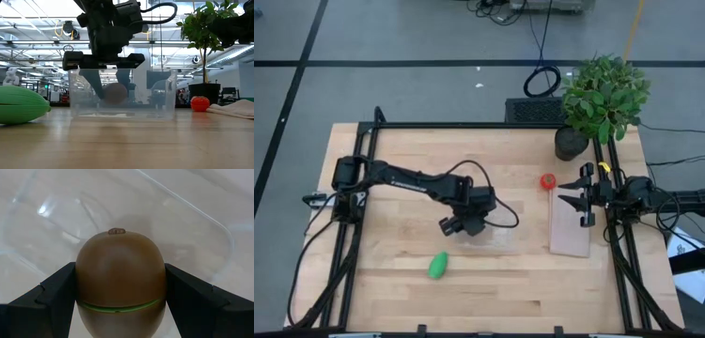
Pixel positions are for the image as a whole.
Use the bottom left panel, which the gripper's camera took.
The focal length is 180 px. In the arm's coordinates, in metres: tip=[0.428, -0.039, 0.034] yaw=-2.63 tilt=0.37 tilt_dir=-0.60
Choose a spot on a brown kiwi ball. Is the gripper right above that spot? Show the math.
Brown kiwi ball: pixel (120, 270)
Going straight down, the gripper lands at: (123, 272)
Error right in the image ≈ 0.001 m
Error up in the image ≈ 0.005 m
Image right, in the arm's axes = (cos(yaw), sin(yaw)) = (cos(-2.63), sin(-2.63)) = (-0.872, -0.490)
Image up, in the arm's axes = (-sin(yaw), cos(yaw)) = (0.490, -0.872)
Move = error right · image right + error up · image up = 0.001 · (-0.872, -0.490) + 0.005 · (0.490, -0.872) = (0.002, -0.005) m
Goal = tip + move = (0.428, -0.039) + (0.002, -0.005) = (0.430, -0.044) m
Length of the move = √(0.002² + (-0.005)²) = 0.005 m
Lined up (within 0.02 m)? 0.005 < 0.02, so yes
